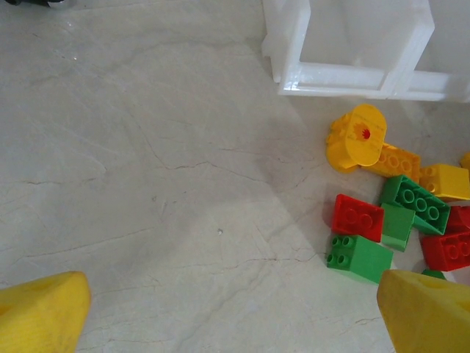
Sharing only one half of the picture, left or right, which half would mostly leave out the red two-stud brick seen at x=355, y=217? Left
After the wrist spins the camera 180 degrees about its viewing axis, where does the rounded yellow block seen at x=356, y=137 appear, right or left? Left
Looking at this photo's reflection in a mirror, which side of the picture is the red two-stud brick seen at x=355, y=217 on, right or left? Left
